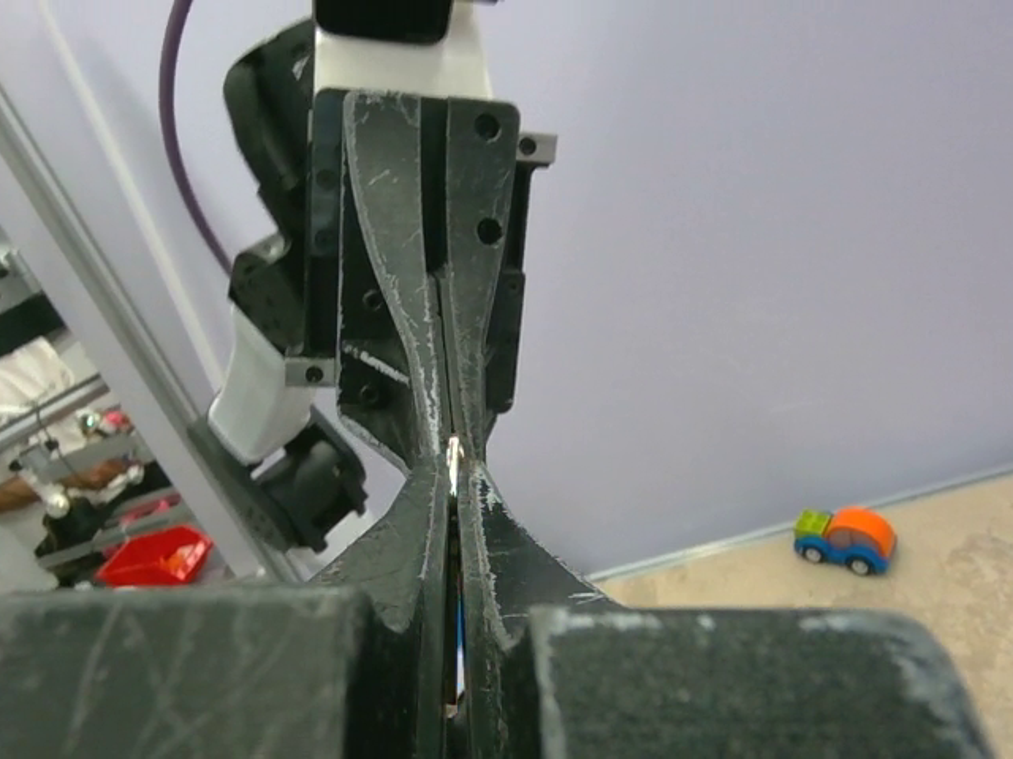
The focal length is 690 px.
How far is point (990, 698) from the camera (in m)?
0.59
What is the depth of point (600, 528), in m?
0.93
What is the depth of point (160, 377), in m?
0.80
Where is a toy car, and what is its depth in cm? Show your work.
Position in the image: (846, 538)
Opposite edges: (845, 509), (845, 563)
Span in pixels = 563 − 509 = 54 px
Real span ≈ 5.9 cm
Depth = focal length × real span / span in pixels = 690 × 5.9 / 54 = 75.4 cm
